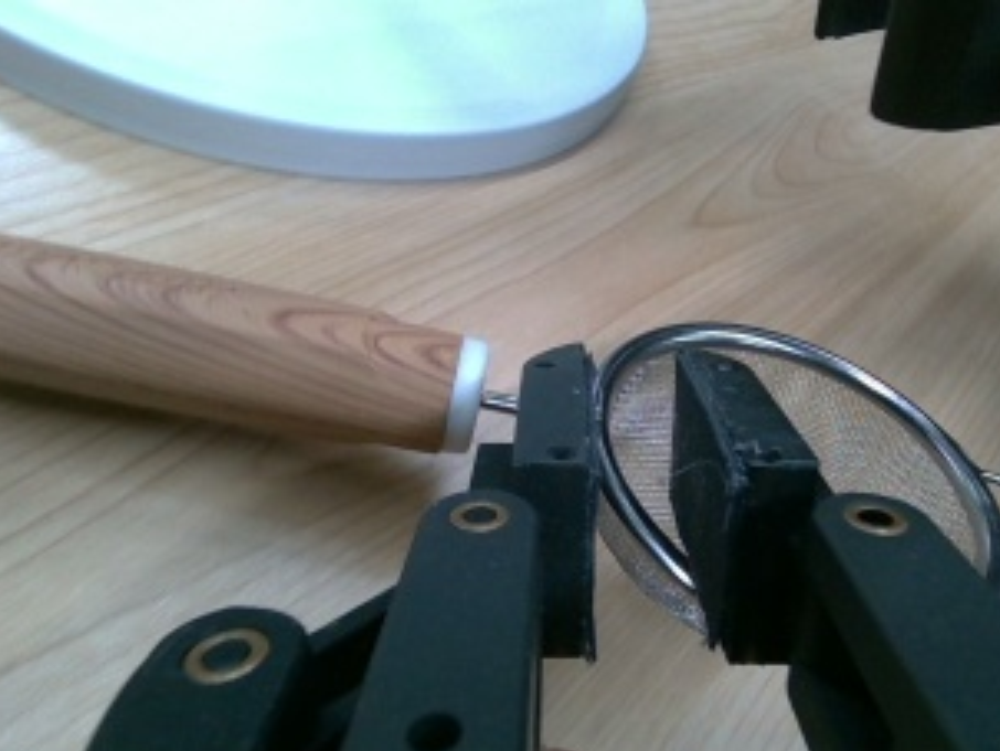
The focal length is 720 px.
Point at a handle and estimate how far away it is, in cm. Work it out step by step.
Location: (160, 342)
Opposite edges: (149, 406), (176, 270)
Span in pixels = √((176 − 149)² + (406 − 270)²) = 139 px
Real span ≈ 2.0 cm
Distance from the camera = focal length × real span / span in pixels = 720 × 2.0 / 139 = 10.4 cm
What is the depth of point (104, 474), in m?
0.105
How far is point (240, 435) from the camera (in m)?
0.115
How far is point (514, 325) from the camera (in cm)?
14.9
